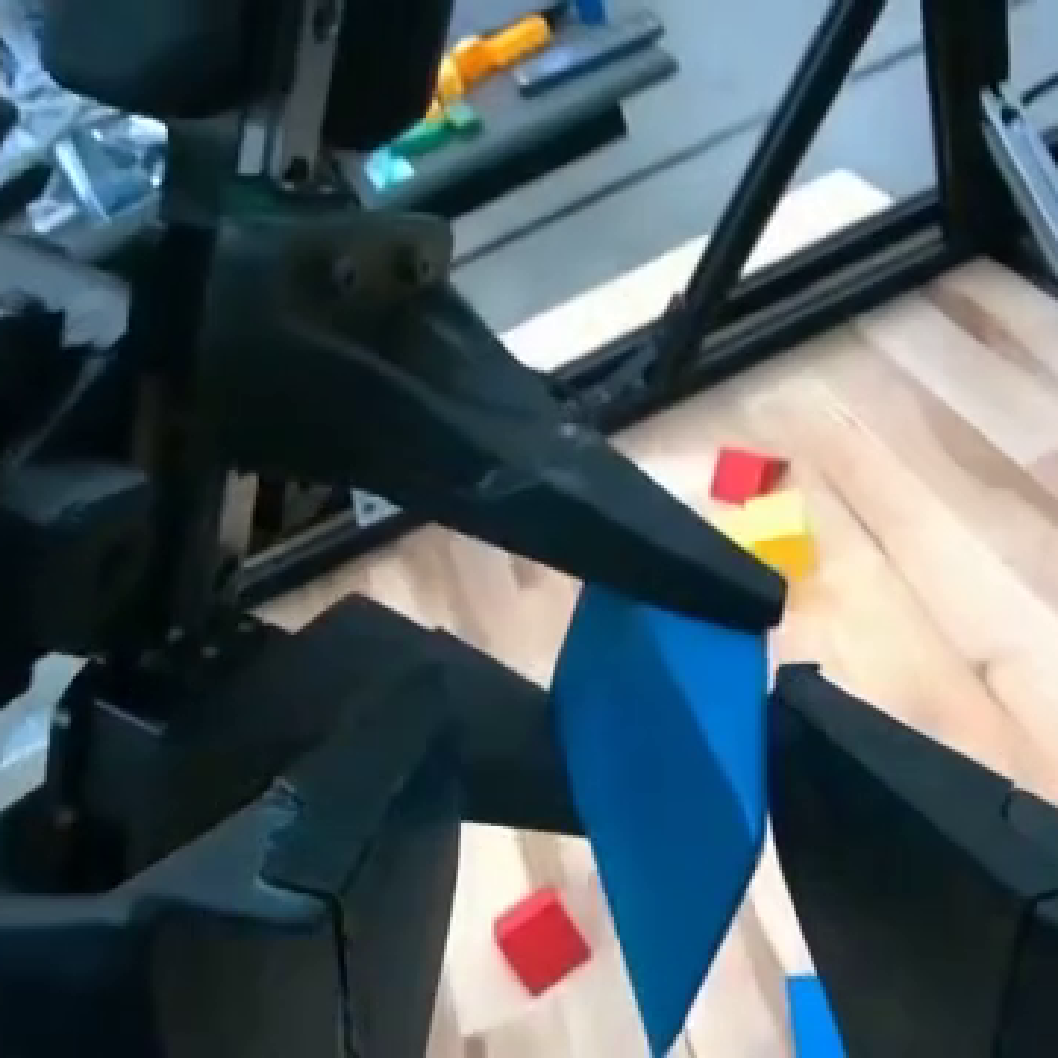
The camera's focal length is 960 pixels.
If the two objects were actually the same size, which would look bigger in the image, the yellow block at pixel <765, 524> or the blue block at pixel <659, 677>?
the blue block
If depth keying removed only the more distant of the red block at pixel <536, 930> and the blue block at pixel <659, 677>, would the blue block at pixel <659, 677> disappear from the picture?
no
If you flipped this picture across its horizontal axis, on which side of the yellow block at pixel <765, 524> would the red block at pixel <536, 930> be: left or right?
left
An arrow drawn on the photo from the red block at pixel <536, 930> to the yellow block at pixel <765, 524> points which way horizontally, left or right?
right
In pixel coordinates with the origin at the top-left and y increasing downward, which has the larger y value: the blue block at pixel <659, 677> or the red block at pixel <536, 930>?
the red block
